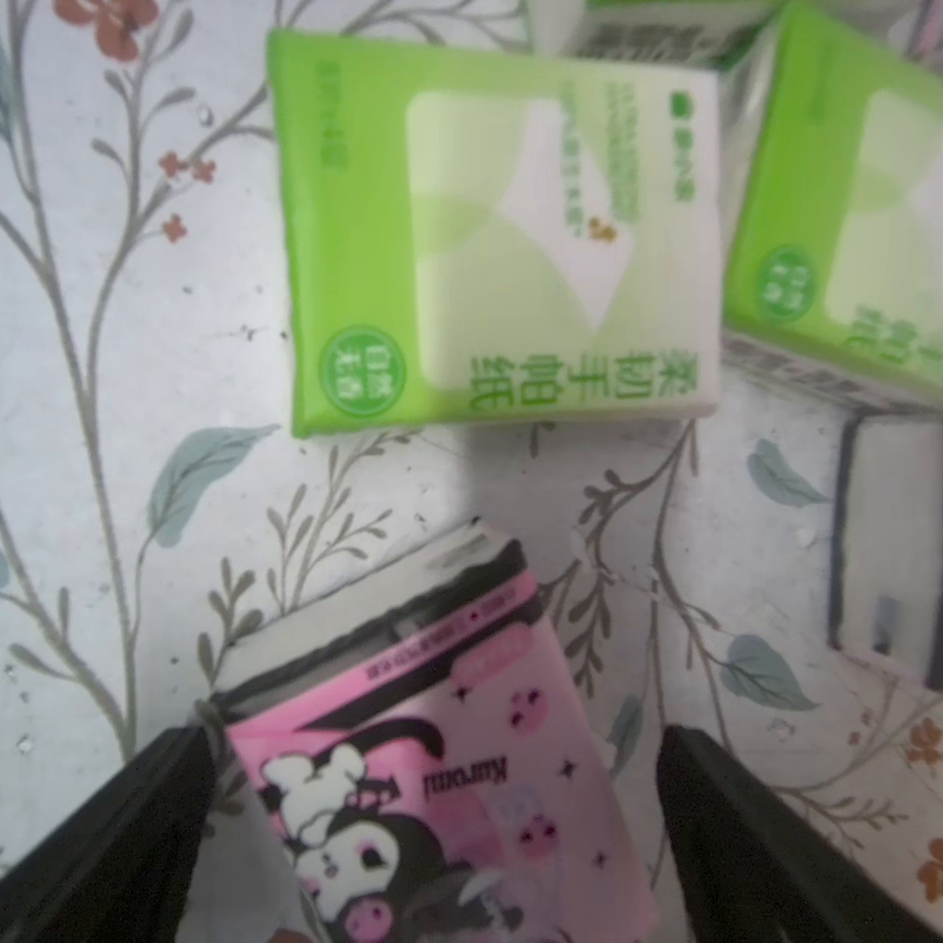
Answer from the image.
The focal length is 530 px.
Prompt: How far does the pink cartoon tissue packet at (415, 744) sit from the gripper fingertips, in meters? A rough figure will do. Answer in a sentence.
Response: It measures 0.02 m.

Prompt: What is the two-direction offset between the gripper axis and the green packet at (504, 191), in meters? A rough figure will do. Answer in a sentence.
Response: It's 0.01 m right and 0.09 m up in the gripper's frame.

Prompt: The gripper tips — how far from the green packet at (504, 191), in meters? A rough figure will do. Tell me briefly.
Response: 0.09 m away.

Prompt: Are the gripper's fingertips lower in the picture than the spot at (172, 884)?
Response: No.

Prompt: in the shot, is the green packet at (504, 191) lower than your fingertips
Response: No.

